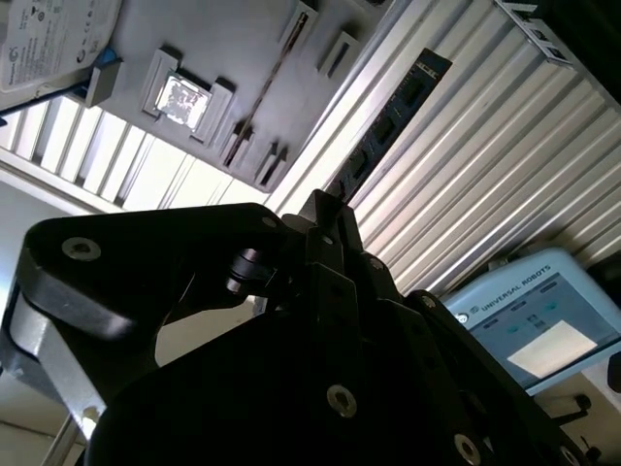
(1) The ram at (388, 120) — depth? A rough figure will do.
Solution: approximately 6 inches
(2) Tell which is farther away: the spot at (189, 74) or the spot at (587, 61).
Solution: the spot at (189, 74)
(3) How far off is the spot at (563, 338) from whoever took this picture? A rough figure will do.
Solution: approximately 18 inches
